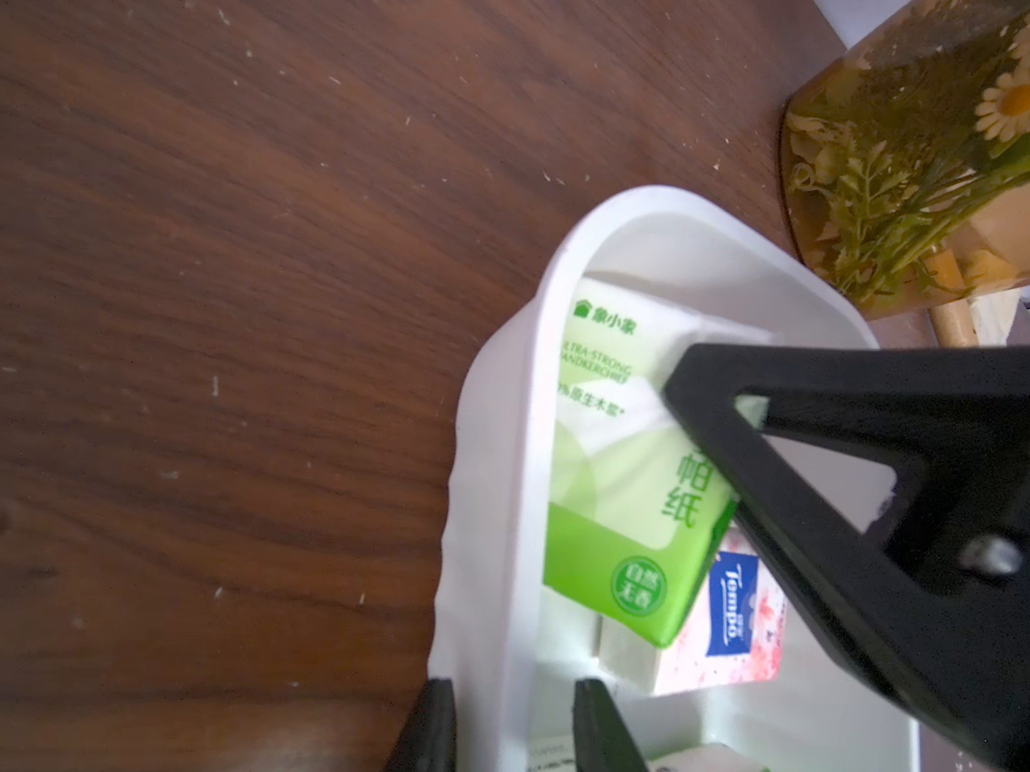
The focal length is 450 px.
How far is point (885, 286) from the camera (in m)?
0.261
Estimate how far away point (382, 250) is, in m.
0.132
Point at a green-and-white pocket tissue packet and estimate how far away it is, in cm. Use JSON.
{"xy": [639, 495], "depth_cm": 9.9}
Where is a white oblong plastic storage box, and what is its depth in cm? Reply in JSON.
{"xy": [657, 240], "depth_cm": 10.9}
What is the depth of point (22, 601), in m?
0.088
